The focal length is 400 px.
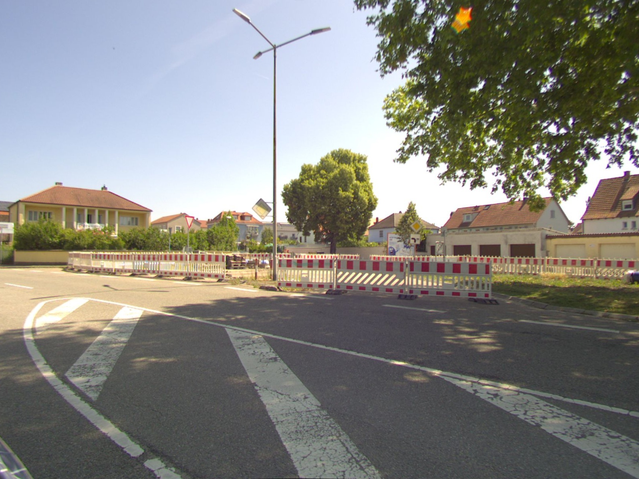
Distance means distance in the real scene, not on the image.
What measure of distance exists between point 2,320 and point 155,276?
1182cm

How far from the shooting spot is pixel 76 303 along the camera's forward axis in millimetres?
9850

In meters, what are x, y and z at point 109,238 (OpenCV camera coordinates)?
(-16.77, -0.12, 31.02)

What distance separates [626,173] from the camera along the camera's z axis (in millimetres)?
52386

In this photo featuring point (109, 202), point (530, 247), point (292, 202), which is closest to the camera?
point (530, 247)

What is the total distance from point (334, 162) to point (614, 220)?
34.9m

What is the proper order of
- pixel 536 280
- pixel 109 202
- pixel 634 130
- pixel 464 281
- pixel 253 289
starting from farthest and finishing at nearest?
pixel 109 202, pixel 536 280, pixel 464 281, pixel 634 130, pixel 253 289

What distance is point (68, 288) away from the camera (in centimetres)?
1351

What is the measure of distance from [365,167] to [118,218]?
3450 centimetres

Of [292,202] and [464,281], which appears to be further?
[292,202]

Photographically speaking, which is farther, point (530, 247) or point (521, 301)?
point (530, 247)

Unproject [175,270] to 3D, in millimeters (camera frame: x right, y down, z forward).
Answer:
(-6197, 1301, 16844)

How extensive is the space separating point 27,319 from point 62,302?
2.59 meters

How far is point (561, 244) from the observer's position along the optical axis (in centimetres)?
3282

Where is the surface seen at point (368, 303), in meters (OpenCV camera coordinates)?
(1.20, 1.55, 9.95)

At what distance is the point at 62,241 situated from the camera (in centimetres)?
3028

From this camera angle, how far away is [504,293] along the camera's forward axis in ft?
41.3

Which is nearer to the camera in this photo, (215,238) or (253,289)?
(253,289)

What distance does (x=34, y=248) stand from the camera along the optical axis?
3053 cm

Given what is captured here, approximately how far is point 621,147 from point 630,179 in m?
48.0

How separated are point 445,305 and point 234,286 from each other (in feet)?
23.8

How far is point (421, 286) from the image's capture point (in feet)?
53.3

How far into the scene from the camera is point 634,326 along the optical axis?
7.42m
